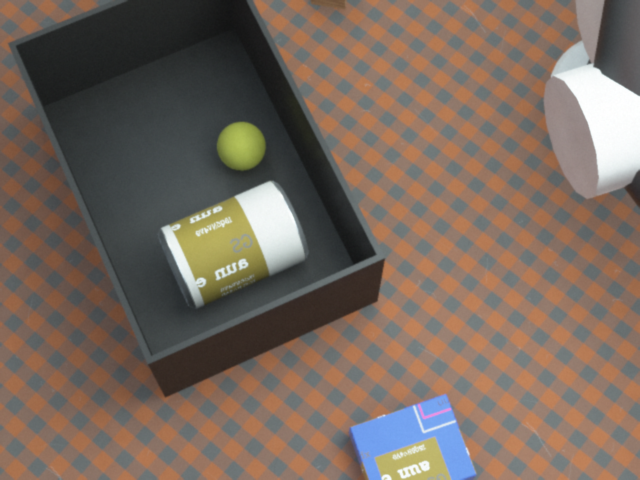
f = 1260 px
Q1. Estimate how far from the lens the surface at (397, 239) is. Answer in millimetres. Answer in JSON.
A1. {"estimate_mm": 1110}

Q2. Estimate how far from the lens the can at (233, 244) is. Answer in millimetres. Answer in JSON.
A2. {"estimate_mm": 1028}

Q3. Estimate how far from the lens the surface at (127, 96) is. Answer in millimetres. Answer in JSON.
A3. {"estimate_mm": 1151}

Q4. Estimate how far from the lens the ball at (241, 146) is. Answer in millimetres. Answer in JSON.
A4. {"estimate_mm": 1091}

